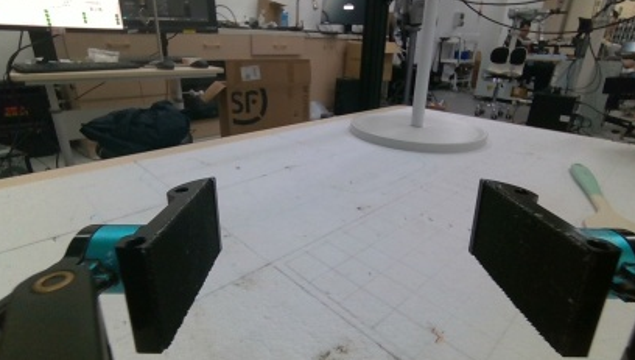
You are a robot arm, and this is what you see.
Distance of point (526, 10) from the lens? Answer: 4.58 meters
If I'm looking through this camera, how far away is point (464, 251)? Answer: 0.24 meters
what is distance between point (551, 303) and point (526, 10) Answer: 5.78 meters
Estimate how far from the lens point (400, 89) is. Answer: 3.50 meters
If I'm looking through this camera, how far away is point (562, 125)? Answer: 2.84 meters
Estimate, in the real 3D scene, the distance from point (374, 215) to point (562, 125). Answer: 3.29 meters
